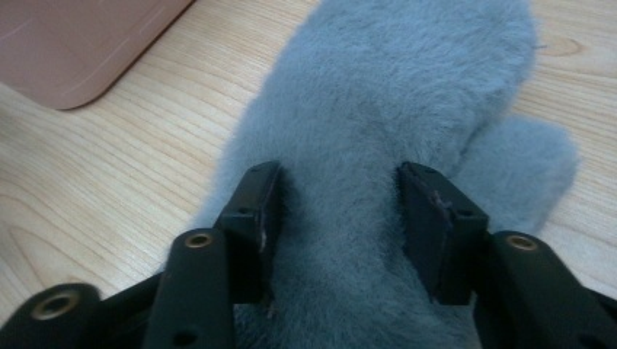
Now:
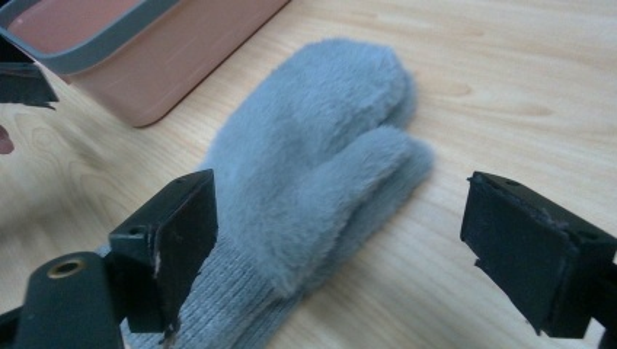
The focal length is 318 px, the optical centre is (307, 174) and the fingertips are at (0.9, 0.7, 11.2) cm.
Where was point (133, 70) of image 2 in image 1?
[40, 13]
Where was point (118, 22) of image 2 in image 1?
out of view
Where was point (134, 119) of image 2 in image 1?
[58, 98]
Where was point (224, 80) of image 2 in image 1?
[197, 34]
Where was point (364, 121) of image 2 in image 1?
[489, 114]
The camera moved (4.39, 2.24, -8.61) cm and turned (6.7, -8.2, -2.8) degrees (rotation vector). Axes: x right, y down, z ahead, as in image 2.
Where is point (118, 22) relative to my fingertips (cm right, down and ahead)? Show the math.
Same point in image 1: out of view, so can't triangulate
Estimated depth ~ 22.8 cm
Right of the camera ~ -13.8 cm
Down from the camera ~ -11.0 cm
From the fingertips = (right, down, depth) - fingertips = (-13.8, -11.0, 22.8) - (0.9, 0.7, 11.2) = (-14.7, -11.7, 11.6) cm
Would closing now pinch that exact spot? no
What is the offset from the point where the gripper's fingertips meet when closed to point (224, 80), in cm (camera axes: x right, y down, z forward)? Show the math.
Same point in image 1: (197, 34)
Lens distortion: small
Corrected for the turn = (197, 34) rotated by (-6.7, 8.2, 2.8) degrees = (255, 77)
Parallax in x = 255 - 224 = 31 px
Pixels from centre = 255 - 307 = -52 px
Depth = (focal length * move right - pixels from centre * move ahead) / parallax = (318 * 4.39 - (-52) * (-8.61)) / 31 = (1396.02 - 447.72) / 31 = 948.3 / 31 = 30.6 cm
Right of the camera = (x - centre x) * depth / focal length = (224 - 307) * 30.6 / 318 = -8.0 cm
Down from the camera = (y - centre y) * depth / focal length = (80 - 174) * 30.6 / 318 = -9.0 cm
From the fingertips = (right, down, depth) - fingertips = (-8.0, -9.0, 30.6) - (0.9, 0.7, 11.2) = (-8.9, -9.7, 19.4) cm
Would closing now pinch that exact spot? no
